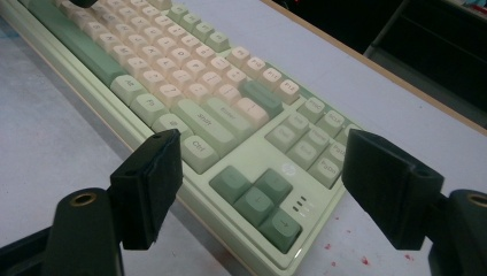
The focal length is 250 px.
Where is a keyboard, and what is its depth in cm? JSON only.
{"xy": [160, 71], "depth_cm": 19.6}
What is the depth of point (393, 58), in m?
1.461
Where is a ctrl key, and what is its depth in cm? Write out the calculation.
Position in the image: (200, 156)
Opposite edges: (184, 140), (210, 166)
Apparent size = sqrt((210 - 184)^2 + (166 - 140)^2) = 37 px
Actual size: about 2.3 cm
Depth = focal length * actual size / apparent size = 250 * 2.3 / 37 = 15.5 cm
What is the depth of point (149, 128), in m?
0.164
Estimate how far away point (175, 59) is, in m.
0.209
